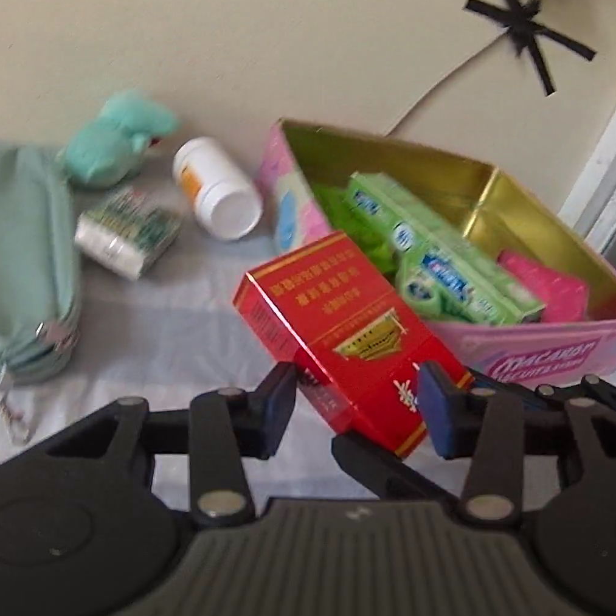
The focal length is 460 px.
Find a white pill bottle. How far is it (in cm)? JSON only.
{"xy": [226, 200], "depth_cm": 33.3}
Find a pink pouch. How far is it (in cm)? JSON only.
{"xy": [564, 294], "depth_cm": 37.8}
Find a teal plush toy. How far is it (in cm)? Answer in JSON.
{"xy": [108, 149], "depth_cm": 33.2}
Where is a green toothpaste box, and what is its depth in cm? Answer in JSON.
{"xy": [446, 278], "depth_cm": 33.7}
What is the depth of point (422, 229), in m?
0.35
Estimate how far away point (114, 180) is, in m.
0.35
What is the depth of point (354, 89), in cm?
48.2
